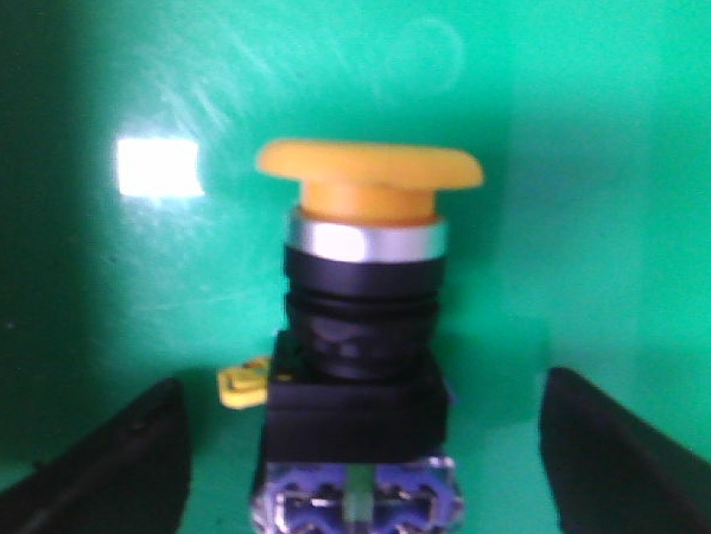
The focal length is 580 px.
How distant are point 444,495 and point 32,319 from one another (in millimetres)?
86

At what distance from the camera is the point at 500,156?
124 mm

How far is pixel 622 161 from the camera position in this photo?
12.9cm

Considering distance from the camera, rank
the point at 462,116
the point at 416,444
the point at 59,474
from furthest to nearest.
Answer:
the point at 462,116
the point at 416,444
the point at 59,474

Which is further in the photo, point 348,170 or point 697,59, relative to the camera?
point 697,59

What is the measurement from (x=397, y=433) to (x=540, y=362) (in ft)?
0.16

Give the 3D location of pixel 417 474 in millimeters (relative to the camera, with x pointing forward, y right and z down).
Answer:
(103, 11, 36)

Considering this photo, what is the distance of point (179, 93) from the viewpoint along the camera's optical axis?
0.11 metres

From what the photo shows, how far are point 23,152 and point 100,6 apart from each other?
31mm

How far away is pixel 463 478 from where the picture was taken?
0.442 ft

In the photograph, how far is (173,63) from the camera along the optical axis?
0.370 feet

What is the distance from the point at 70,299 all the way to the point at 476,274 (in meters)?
0.08

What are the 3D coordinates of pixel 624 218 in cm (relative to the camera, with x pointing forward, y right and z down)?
(13.1, 6.0, -1.1)

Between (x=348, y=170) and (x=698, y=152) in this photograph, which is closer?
(x=348, y=170)

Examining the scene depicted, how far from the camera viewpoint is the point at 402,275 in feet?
0.30

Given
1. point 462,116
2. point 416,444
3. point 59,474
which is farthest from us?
point 462,116

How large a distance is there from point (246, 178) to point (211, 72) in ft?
0.07

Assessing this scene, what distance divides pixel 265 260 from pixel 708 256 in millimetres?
100

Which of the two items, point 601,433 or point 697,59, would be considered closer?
point 601,433

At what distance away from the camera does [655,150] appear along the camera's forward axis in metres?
0.13

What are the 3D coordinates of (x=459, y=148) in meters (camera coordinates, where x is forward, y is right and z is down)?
(0.122, 0.022, -0.025)

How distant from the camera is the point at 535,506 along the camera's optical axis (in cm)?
13.7

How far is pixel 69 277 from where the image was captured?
117 mm
